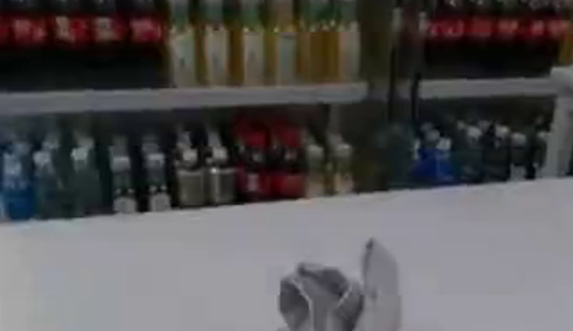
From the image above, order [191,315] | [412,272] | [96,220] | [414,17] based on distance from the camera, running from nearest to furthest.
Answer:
[191,315] < [412,272] < [96,220] < [414,17]

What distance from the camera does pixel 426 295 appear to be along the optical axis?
429mm

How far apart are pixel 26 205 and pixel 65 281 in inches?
35.79

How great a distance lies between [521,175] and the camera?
1.536 metres

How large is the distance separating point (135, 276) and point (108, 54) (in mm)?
880

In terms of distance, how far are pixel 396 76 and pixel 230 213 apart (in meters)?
0.794

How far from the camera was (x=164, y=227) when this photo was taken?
0.525 meters

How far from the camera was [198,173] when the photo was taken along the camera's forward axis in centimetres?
133.2

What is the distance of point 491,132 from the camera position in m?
1.513

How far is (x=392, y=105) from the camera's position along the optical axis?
1.281m

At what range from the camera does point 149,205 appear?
1.338 meters

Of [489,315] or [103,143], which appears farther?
[103,143]

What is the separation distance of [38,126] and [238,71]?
19.75 inches

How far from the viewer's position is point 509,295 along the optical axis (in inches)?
16.94

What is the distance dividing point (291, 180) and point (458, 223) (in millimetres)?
851

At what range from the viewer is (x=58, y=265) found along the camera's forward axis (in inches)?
18.21

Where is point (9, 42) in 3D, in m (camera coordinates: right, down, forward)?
(-0.522, -0.229, 1.187)

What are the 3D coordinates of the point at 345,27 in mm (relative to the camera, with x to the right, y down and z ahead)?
(132, -296, 1328)

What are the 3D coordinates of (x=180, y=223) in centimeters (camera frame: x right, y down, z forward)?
(-9.4, 5.3, 53.3)

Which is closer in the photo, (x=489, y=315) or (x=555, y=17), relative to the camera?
(x=489, y=315)

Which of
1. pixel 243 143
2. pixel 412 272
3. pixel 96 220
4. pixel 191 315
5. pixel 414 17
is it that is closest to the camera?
pixel 191 315

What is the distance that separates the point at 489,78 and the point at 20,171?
1.065m
